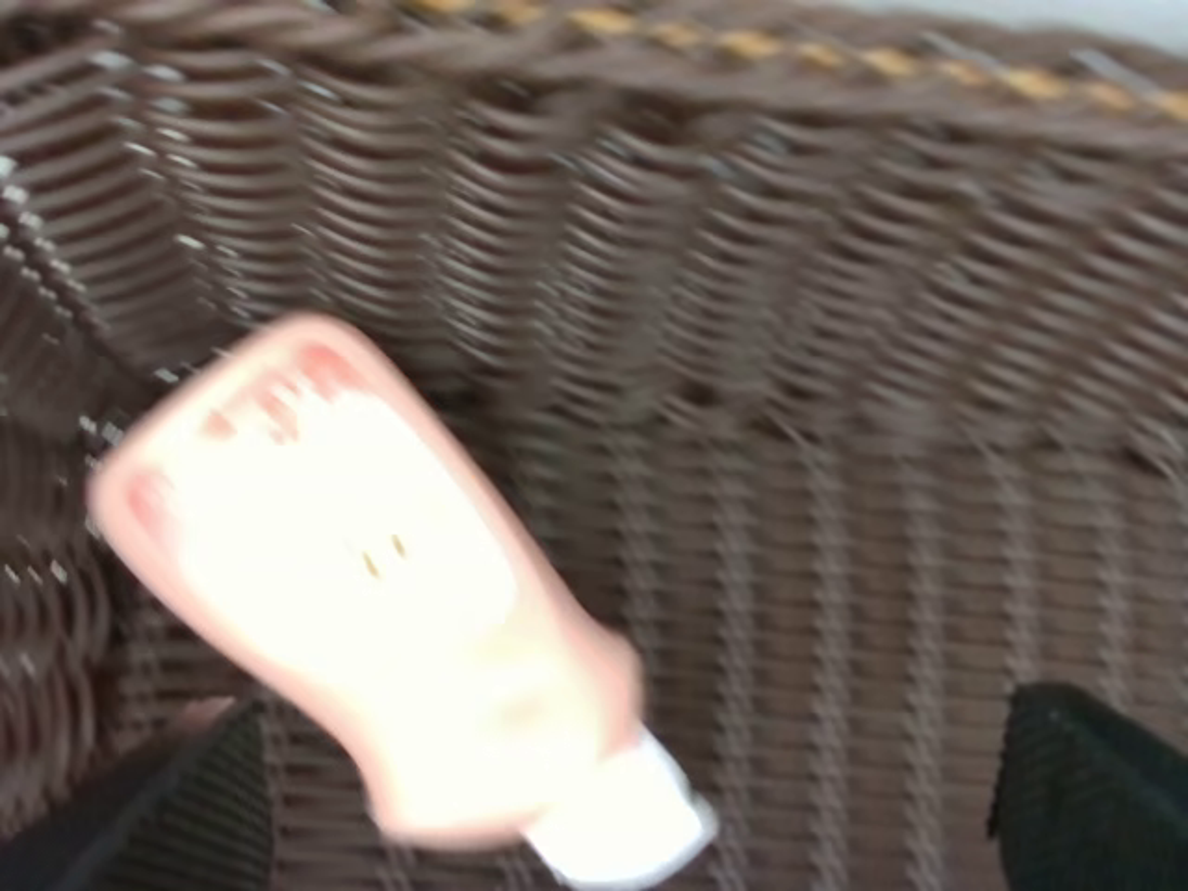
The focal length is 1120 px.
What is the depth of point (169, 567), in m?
0.180
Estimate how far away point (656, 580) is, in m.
0.229
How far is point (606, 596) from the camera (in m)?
0.227
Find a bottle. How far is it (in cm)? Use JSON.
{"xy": [294, 502], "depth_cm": 18.3}
